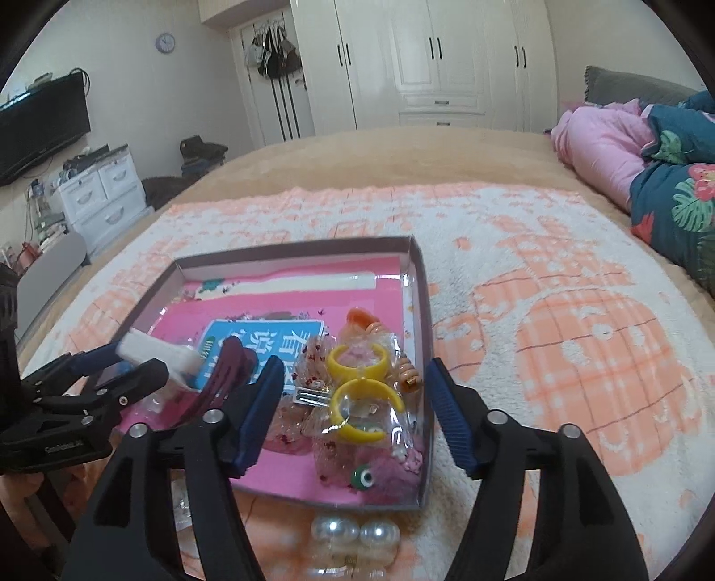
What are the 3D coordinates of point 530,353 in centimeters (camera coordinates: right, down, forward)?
(13.3, 4.5, 17.4)

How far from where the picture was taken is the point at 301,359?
7.10 inches

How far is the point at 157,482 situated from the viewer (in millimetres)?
48

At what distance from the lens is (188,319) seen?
0.265 meters

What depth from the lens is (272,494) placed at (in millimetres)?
101

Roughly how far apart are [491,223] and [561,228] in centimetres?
11.5

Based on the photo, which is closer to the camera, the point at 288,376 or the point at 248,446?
the point at 248,446

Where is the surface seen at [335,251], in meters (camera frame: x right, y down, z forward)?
(-0.019, -0.043, 0.275)

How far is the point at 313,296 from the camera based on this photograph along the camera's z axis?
0.264 meters

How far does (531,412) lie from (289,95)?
3344mm

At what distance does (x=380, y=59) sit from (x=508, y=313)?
2543 millimetres

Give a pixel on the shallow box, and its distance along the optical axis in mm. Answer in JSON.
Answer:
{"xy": [422, 286], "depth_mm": 204}

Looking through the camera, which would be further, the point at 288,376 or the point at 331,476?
the point at 288,376

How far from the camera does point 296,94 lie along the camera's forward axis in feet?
7.789

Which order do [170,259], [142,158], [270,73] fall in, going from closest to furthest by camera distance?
[170,259]
[142,158]
[270,73]

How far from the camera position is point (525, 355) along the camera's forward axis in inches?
6.84

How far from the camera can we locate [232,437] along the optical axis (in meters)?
0.067

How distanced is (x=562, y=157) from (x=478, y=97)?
1.768 metres
